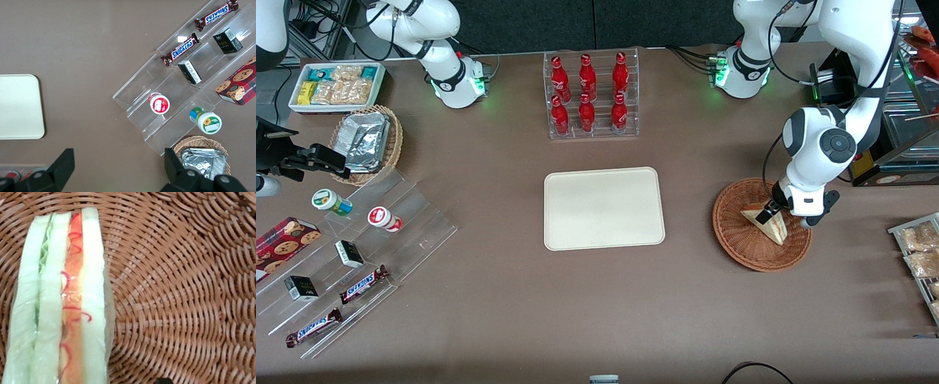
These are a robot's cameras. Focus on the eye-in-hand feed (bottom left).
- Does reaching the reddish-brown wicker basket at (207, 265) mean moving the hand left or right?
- Right
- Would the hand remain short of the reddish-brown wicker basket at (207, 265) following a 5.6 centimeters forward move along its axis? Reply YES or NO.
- YES
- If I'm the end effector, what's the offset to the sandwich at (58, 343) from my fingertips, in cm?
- Left: 0.3 centimeters / up: 2.6 centimeters / back: 1.2 centimeters
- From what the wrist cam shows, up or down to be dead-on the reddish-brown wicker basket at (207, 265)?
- Up
